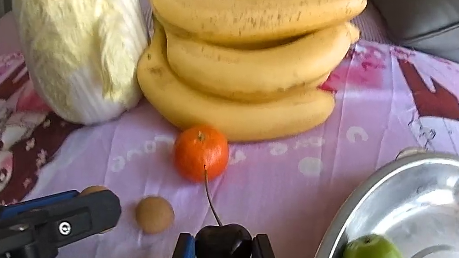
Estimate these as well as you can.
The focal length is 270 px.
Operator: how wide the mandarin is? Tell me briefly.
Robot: Close to 3.8 cm.
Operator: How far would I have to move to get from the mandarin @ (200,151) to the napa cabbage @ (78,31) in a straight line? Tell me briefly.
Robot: Just about 11.8 cm.
